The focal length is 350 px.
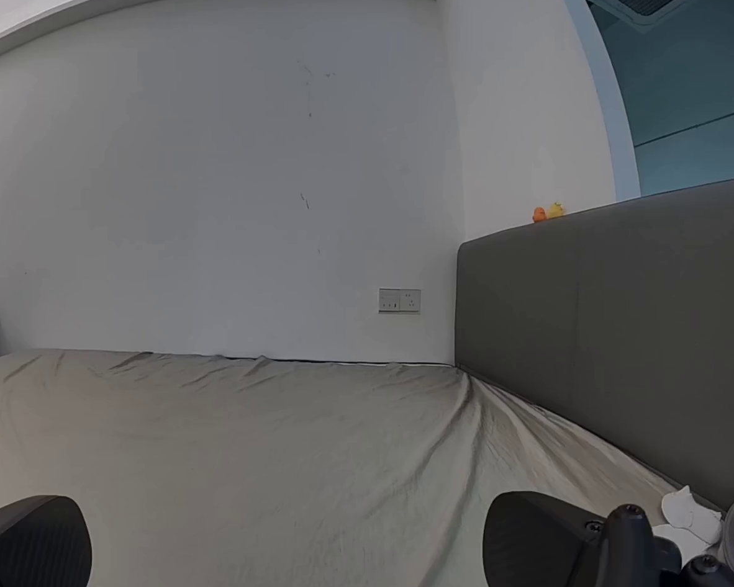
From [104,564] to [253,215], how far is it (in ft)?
4.257

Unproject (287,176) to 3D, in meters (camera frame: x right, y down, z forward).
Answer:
(-0.307, -0.485, 1.377)

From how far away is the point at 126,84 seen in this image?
3.992 feet

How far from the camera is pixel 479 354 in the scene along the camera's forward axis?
1.252 m

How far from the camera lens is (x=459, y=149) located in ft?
4.981

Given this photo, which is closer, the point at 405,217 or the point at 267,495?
the point at 267,495

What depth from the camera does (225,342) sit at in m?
1.337

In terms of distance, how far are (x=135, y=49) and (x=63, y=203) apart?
86.4 cm

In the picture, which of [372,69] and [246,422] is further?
[372,69]

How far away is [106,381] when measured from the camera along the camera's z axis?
0.850 metres

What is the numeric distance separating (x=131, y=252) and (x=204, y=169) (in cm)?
47.2

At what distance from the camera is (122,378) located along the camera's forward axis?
89.3 cm

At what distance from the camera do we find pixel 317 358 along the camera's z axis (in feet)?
4.633

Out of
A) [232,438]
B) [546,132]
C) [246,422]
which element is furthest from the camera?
[546,132]

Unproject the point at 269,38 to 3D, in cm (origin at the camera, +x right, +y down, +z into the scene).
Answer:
(-38.1, -121.9, 135.0)

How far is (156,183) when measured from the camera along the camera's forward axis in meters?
1.265

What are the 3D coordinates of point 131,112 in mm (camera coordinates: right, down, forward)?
(-1011, -876, 1229)

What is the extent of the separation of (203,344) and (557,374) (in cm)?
126.6

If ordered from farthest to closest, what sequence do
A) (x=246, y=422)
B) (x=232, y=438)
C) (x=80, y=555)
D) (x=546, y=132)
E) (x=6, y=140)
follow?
1. (x=6, y=140)
2. (x=546, y=132)
3. (x=246, y=422)
4. (x=232, y=438)
5. (x=80, y=555)

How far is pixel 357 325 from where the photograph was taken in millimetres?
1441

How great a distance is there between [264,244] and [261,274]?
0.399ft

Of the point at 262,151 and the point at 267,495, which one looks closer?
the point at 267,495

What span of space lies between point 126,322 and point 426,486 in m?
1.356
